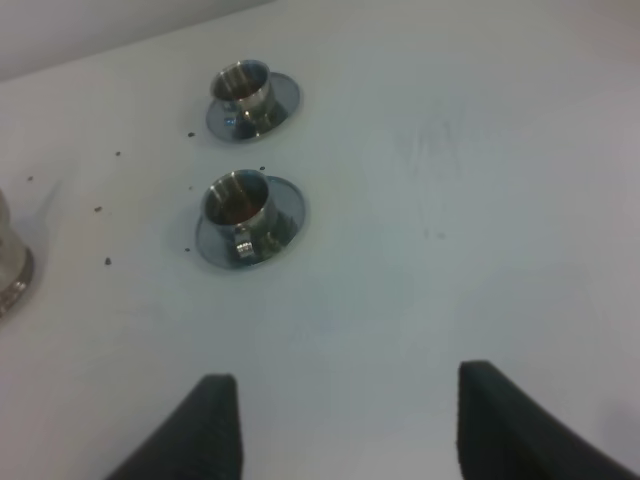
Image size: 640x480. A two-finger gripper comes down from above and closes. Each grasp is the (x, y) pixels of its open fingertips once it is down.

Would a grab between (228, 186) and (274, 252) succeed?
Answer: Yes

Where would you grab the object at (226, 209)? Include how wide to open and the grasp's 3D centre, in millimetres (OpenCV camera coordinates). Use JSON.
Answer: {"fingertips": [[201, 257], [301, 200]], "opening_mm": 90, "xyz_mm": [-51, -12, 469]}

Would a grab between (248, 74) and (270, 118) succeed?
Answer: Yes

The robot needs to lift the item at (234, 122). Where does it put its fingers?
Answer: [[208, 105], [290, 82]]

